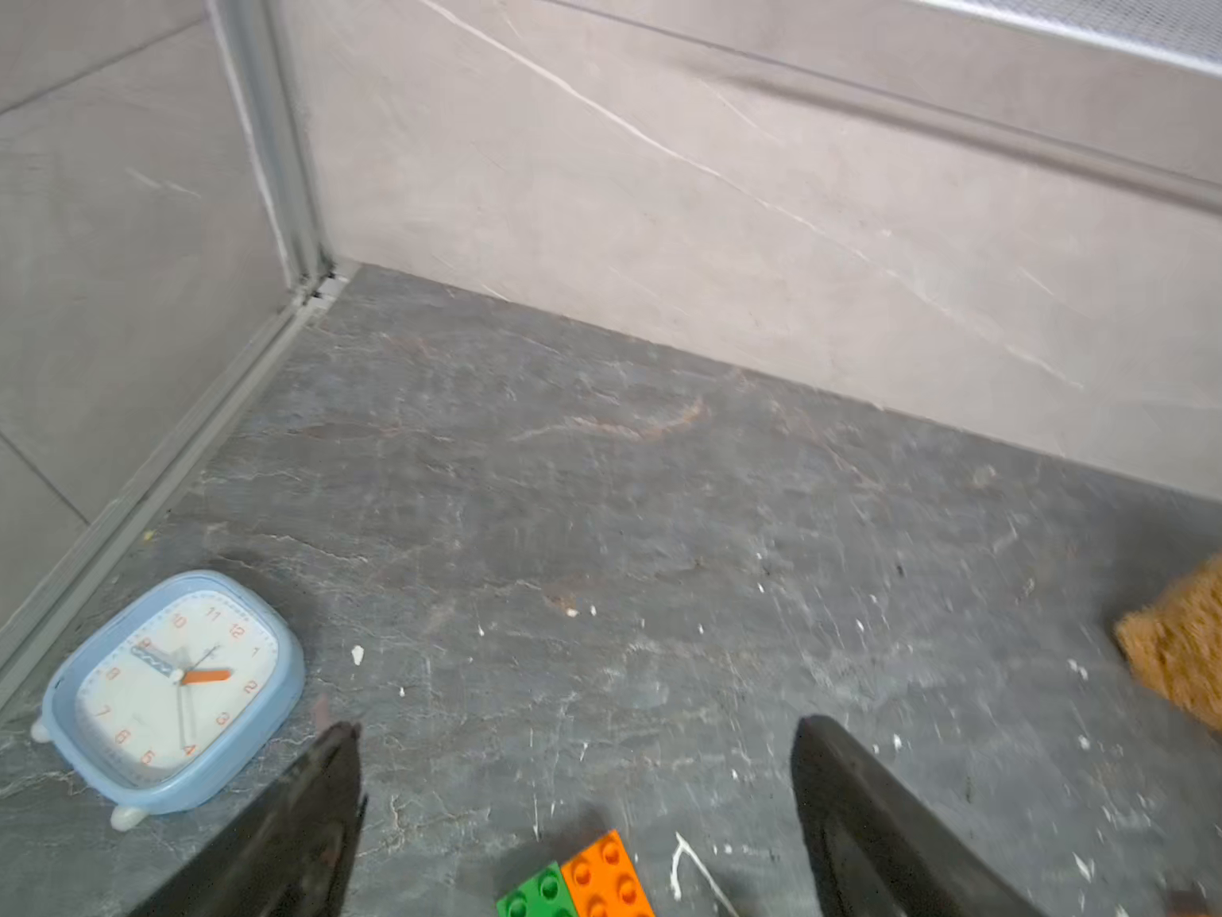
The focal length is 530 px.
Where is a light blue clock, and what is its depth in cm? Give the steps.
Pixel: (177, 690)
Edge pixels: (107, 622), (238, 769)
Size in pixels = √((238 − 107)² + (769 − 622)²) = 197 px
Physical size ≈ 9.5 cm
Depth = focal length × physical size ÷ size in pixels = 530 × 9.5 ÷ 197 = 25.6 cm
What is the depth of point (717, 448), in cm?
45.4
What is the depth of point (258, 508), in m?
0.356
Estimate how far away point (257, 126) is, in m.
0.423
